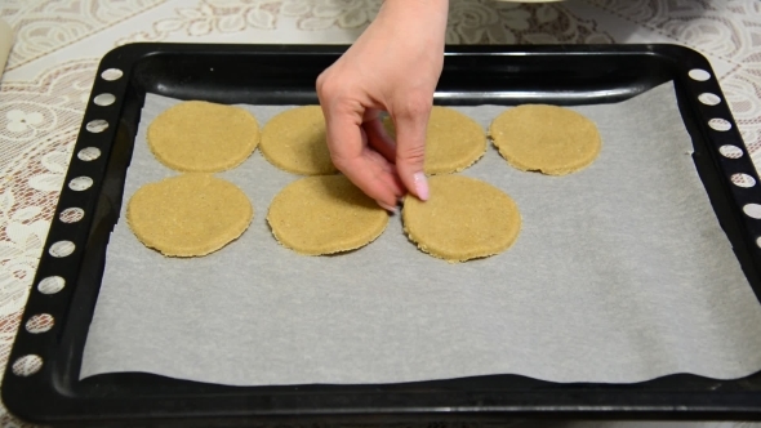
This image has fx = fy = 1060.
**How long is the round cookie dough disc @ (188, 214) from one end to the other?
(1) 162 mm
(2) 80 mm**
(2) 80 mm

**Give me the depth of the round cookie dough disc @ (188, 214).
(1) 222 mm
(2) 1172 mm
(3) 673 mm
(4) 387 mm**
(3) 673 mm

